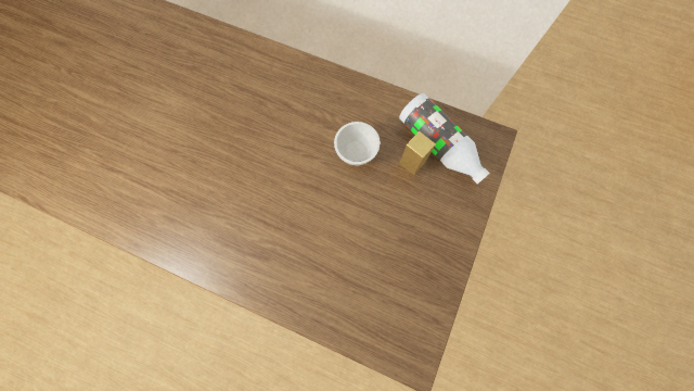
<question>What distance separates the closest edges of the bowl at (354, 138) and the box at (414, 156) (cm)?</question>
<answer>5 centimeters.</answer>
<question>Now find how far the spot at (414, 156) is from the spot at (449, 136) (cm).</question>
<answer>8 centimeters.</answer>
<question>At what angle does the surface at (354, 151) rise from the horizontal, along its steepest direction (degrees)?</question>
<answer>0°.</answer>
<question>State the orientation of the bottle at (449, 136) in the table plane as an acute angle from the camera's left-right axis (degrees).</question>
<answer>50°.</answer>
